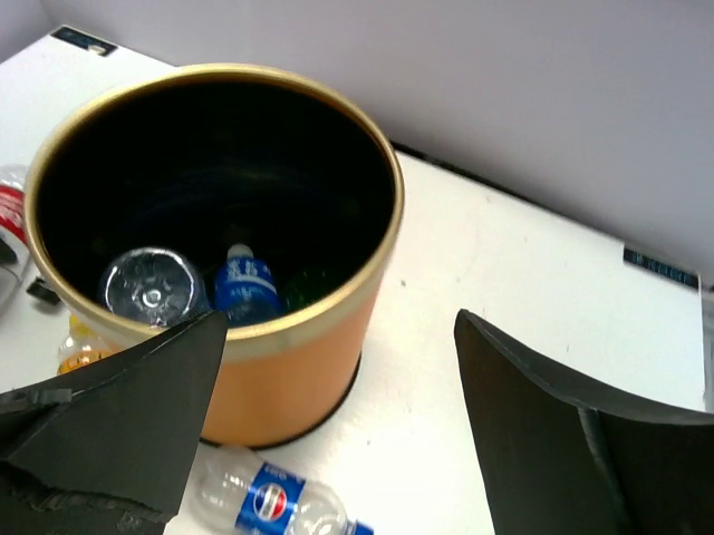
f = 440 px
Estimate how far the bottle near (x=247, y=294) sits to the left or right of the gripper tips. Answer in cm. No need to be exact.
Left: 10 cm.

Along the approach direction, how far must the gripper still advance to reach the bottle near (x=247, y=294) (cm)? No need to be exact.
16 cm.

